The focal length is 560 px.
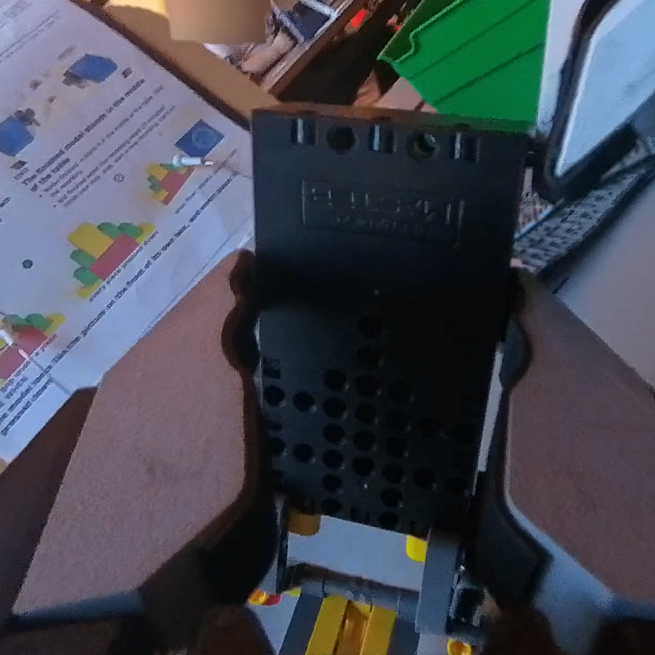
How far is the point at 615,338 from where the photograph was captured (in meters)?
0.212

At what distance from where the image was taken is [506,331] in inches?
4.21

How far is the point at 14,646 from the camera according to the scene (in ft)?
0.204

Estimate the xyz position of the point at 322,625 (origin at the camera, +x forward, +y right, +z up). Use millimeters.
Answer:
(166, 0, -86)

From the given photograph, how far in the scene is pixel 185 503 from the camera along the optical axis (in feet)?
0.247

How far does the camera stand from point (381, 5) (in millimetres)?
2062

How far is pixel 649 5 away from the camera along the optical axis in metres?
0.090

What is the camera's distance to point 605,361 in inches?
3.67

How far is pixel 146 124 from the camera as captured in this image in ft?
1.445

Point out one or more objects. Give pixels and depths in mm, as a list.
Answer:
- black perforated block (382, 227): 114 mm
